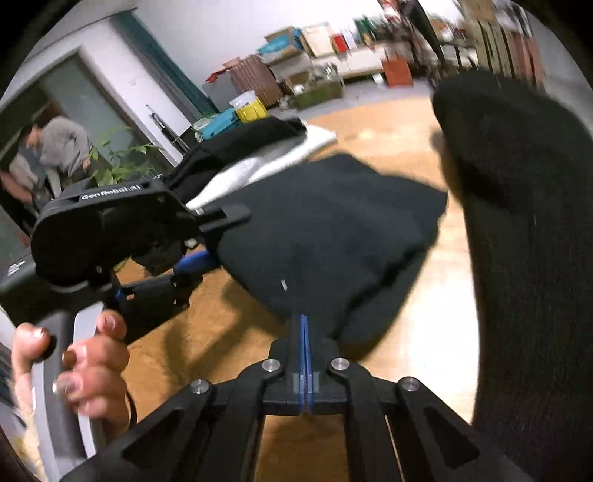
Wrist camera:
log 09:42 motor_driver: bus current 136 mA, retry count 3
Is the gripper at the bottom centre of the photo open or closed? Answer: Closed
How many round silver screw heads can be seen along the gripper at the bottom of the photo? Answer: Four
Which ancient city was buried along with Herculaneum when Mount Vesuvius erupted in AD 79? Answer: The city of Pompeii was buried in that eruption.
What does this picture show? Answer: A hand holds a black gripper device near folded dark cloth on a wooden surface, with another gripper at the bottom and a cluttered room behind.
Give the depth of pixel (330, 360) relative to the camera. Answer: Approximately 3.4 inches
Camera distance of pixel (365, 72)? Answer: Approximately 60.2 inches
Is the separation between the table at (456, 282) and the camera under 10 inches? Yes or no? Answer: Yes
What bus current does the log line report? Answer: 136 mA
